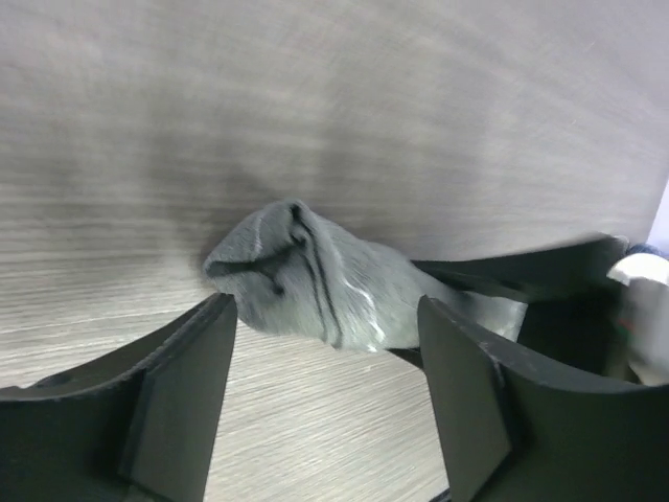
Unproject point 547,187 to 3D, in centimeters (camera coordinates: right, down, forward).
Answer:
(19.4, -6.0, 37.3)

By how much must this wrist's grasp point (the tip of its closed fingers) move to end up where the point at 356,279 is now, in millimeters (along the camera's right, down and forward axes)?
(13, -7, 31)

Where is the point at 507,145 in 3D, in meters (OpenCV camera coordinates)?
(0.130, -0.081, 0.309)

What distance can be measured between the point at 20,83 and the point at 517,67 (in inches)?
11.54

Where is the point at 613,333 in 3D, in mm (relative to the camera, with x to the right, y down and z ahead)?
(111, 32, 163)

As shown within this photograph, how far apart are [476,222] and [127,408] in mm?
284

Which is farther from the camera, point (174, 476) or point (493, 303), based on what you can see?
point (493, 303)

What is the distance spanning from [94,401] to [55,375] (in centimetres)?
2.3

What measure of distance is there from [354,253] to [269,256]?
3.9cm

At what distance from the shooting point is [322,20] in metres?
0.18

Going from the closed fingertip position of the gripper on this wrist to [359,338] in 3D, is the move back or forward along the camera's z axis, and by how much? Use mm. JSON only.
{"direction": "forward", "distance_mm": 33}

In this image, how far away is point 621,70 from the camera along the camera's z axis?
0.41 metres

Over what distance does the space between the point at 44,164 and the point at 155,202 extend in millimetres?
37

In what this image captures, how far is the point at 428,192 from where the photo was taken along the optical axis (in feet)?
0.87

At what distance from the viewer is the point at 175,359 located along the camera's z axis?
0.299 feet

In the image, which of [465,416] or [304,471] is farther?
[304,471]

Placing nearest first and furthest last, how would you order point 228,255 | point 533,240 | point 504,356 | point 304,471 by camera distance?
point 504,356, point 228,255, point 304,471, point 533,240

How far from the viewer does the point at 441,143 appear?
259 millimetres

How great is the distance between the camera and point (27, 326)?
14.2cm

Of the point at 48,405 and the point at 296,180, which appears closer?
the point at 48,405

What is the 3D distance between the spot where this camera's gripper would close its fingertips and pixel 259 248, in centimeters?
4.0

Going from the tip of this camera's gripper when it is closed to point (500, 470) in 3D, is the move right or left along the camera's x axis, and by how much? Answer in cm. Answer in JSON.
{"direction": "right", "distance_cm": 3.5}

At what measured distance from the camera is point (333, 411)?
26.4 centimetres

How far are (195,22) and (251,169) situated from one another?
5.9 centimetres

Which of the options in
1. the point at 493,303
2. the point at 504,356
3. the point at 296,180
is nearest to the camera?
the point at 504,356

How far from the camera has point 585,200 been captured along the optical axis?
0.44 m

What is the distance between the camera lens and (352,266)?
182 mm
